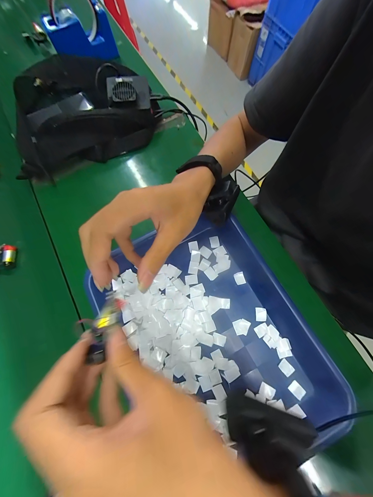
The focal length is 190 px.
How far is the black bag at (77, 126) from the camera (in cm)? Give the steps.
Edge pixels: (16, 119), (156, 119)
Real span ≈ 26.2 cm
Span in pixels = 156 - 16 = 140 px
Distance from the camera = focal length · real span / span in pixels = 190 · 26.2 / 140 = 35.6 cm
